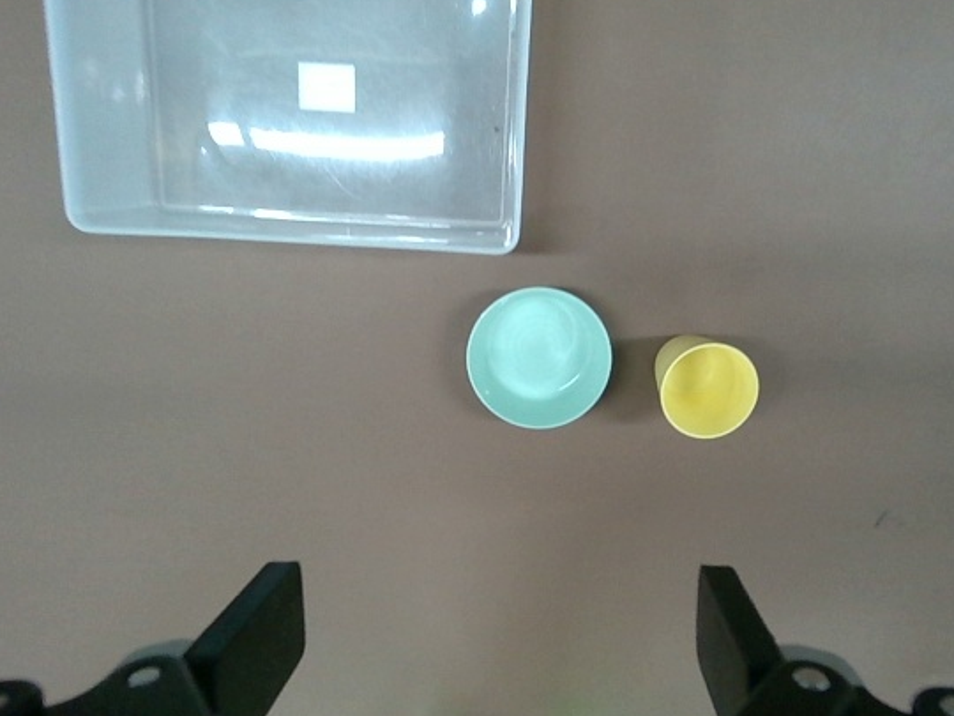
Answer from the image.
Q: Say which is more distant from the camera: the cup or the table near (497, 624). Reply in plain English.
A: Of the cup and the table, the one farther from the camera is the table.
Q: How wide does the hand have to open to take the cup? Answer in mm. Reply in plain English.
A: Width-wise, the cup comes in at 82 mm.
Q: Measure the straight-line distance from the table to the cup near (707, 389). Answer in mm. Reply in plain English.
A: The direct distance between the table and the cup works out to 312 mm.
